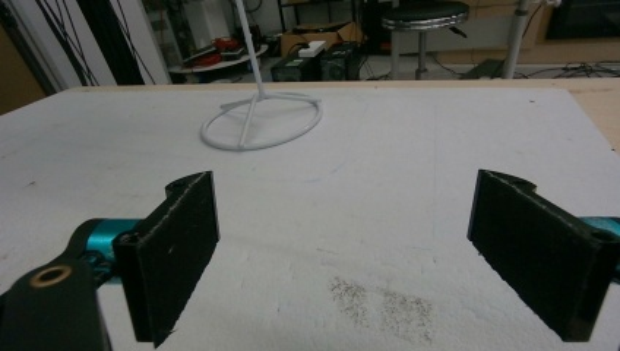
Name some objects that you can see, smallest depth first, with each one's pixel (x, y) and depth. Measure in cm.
white wire stand: [263, 120]; 35.2 cm
black round stool: [421, 16]; 111.4 cm
black electronic device: [294, 68]; 148.1 cm
black electronic device: [342, 62]; 160.2 cm
white power adapter: [315, 47]; 165.0 cm
cardboard box: [350, 31]; 239.7 cm

